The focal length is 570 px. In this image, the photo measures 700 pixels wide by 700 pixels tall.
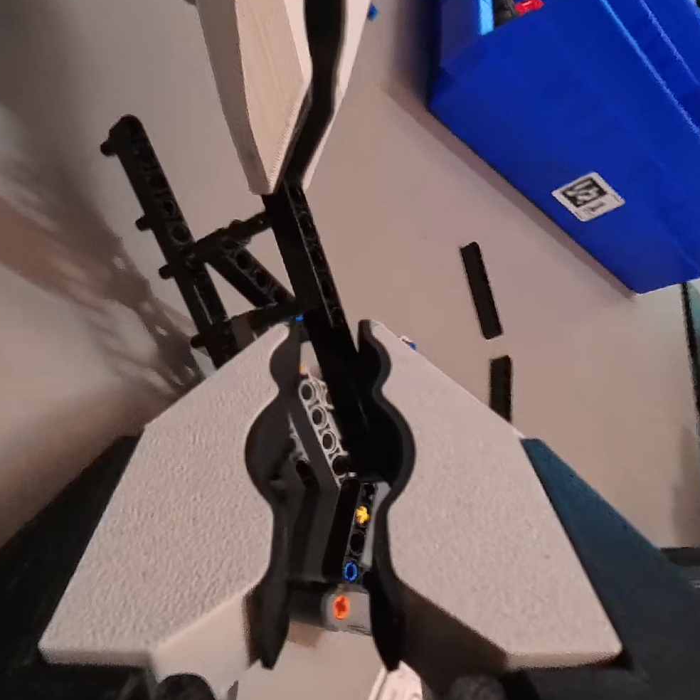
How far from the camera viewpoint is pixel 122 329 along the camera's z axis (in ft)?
0.58

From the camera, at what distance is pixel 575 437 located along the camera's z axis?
348 mm

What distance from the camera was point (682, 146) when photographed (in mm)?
348

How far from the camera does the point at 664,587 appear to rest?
0.07 meters

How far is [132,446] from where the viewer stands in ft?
0.29

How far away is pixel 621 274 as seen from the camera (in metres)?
0.47

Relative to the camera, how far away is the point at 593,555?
0.244 feet

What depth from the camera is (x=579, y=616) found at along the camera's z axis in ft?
0.22

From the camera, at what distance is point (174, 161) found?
21.2 cm
